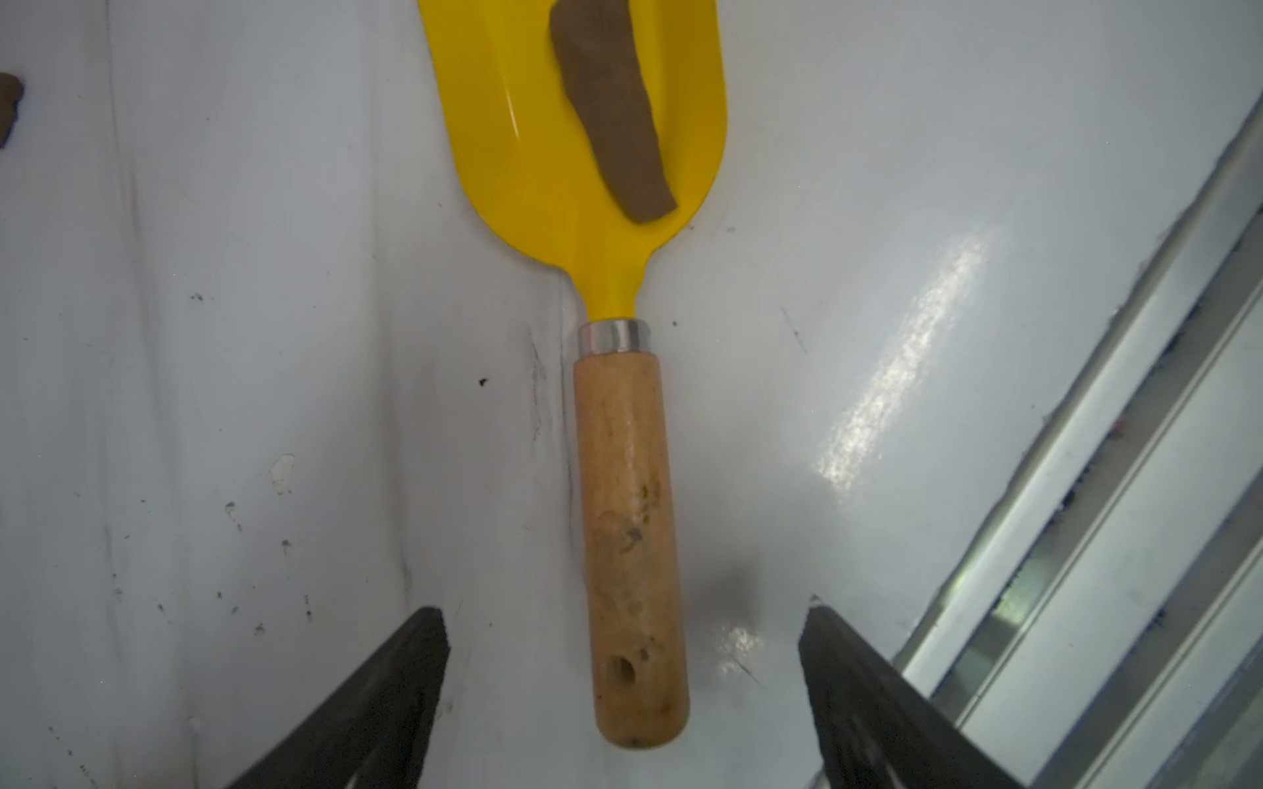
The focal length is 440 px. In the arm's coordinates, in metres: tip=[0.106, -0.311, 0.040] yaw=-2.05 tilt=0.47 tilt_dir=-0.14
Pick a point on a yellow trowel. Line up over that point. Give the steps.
Yellow trowel: pixel (632, 520)
Spot straight below the gripper: (626, 635)
Offset right in the image ≈ 0.001 m
Offset up in the image ≈ 0.022 m
Image right, in the arm's axes = (cos(yaw), sin(yaw)) = (cos(-2.05), sin(-2.05)) = (-0.461, -0.887)
Image up, in the arm's axes = (-sin(yaw), cos(yaw)) = (0.887, -0.461)
Move = offset right · image right + offset up · image up = 0.001 · (-0.461, -0.887) + 0.022 · (0.887, -0.461) = (0.019, -0.011) m
Target = tip + move = (0.106, -0.311) + (0.019, -0.011) = (0.125, -0.322) m
Distance to move = √(0.019² + (-0.011)²) = 0.022 m
Lined up already (within 0.02 m)? 0.022 ≥ 0.02, so no
